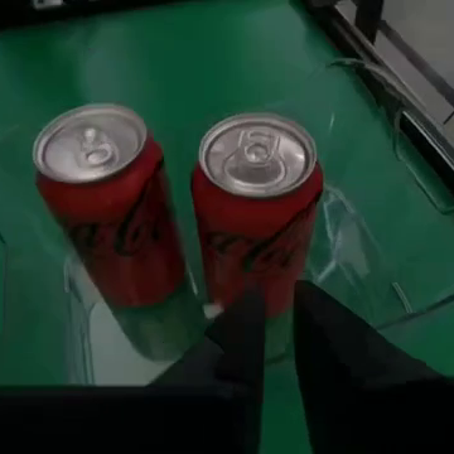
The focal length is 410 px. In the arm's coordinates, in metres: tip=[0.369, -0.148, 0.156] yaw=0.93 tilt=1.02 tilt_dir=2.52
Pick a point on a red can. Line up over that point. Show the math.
Red can: pixel (102, 187)
Going straight down, the gripper lands at: (257, 432)
Offset right in the image ≈ -0.069 m
Offset up in the image ≈ 0.077 m
Image right, in the arm's axes = (cos(yaw), sin(yaw)) = (cos(0.93), sin(0.93)) = (0.598, 0.802)
Image up, in the arm's axes = (-sin(yaw), cos(yaw)) = (-0.802, 0.598)
Move = offset right * image right + offset up * image up = -0.069 * (0.598, 0.802) + 0.077 * (-0.802, 0.598) = (-0.103, -0.009) m
New position = tip + move = (0.369, -0.148) + (-0.103, -0.009) = (0.266, -0.157) m
Distance to move = sqrt((-0.103)^2 + (-0.009)^2) = 0.103 m
Already lined up (within 0.02 m)? 0.103 >= 0.02, so no
